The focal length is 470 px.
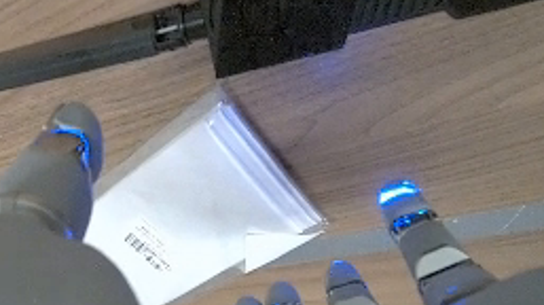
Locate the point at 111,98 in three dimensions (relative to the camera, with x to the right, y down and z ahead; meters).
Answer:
(-0.103, -0.032, 0.294)

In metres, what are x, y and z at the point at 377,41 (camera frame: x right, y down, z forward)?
(0.050, -0.050, 0.276)

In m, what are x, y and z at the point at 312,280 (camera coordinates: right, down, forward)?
(0.028, 0.089, 0.360)

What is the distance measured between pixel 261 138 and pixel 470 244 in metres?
0.150

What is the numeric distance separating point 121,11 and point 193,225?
0.134m

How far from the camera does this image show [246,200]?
0.306 m

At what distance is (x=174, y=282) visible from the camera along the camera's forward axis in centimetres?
34.7

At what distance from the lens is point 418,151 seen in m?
0.306

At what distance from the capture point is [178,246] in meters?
0.331

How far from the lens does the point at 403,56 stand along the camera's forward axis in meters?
0.280

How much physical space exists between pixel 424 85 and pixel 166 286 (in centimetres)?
21.2

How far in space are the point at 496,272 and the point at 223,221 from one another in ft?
0.594

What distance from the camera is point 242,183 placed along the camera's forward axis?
300mm

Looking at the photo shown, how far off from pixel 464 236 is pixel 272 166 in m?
0.132

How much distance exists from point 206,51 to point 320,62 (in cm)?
6.3

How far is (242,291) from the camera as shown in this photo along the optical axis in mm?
369

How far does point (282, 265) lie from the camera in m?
0.354

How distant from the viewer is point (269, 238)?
0.321m
